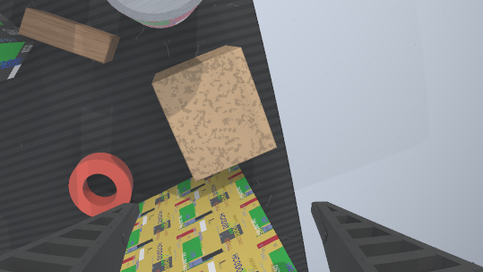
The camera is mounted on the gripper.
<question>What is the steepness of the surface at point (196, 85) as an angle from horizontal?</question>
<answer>0°</answer>
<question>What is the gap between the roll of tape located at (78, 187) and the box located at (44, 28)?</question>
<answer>3 in</answer>
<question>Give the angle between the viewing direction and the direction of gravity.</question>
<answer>20°</answer>
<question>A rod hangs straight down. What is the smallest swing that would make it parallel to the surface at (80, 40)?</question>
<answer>90°</answer>
